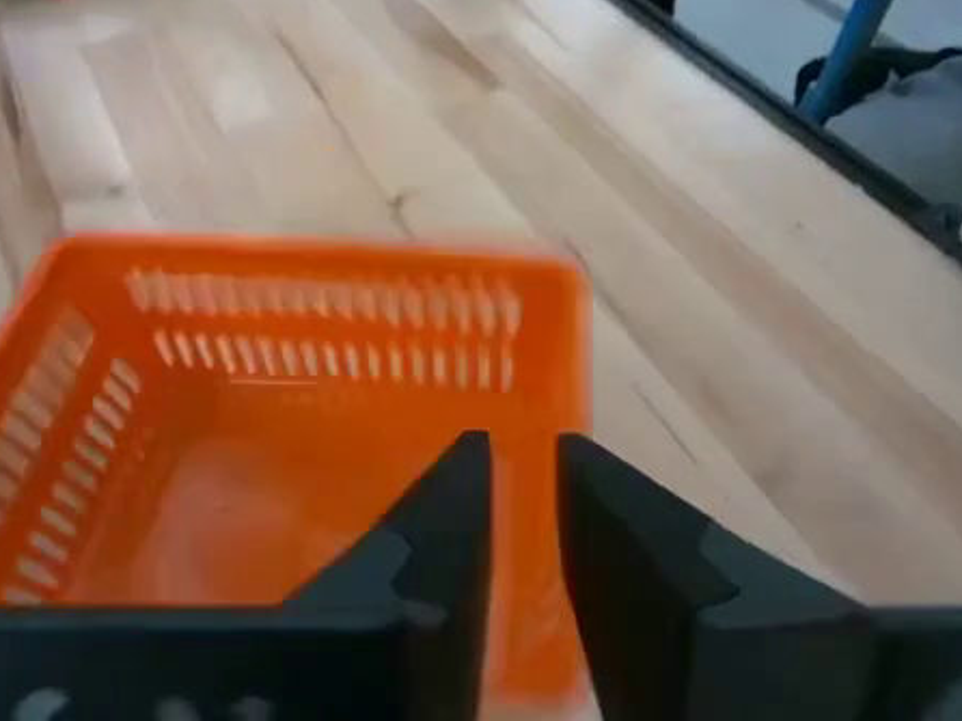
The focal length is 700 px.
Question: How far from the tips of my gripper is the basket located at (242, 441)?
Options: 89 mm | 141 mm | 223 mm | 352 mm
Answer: 141 mm

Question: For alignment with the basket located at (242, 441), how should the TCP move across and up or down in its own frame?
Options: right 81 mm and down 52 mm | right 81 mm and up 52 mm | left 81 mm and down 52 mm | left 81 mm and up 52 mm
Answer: left 81 mm and down 52 mm

